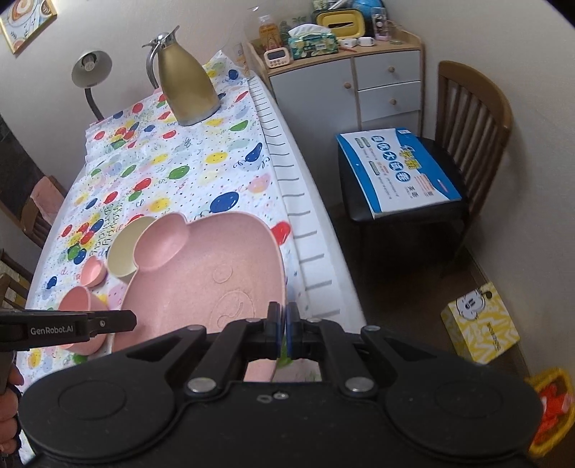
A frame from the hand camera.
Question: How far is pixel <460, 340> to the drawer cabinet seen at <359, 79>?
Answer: 974 millimeters

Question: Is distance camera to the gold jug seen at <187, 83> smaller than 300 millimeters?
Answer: nope

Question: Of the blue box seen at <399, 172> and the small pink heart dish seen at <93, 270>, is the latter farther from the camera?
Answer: nope

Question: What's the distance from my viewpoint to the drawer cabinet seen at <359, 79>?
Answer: 765 millimeters

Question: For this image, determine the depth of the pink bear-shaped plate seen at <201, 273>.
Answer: 199 millimeters

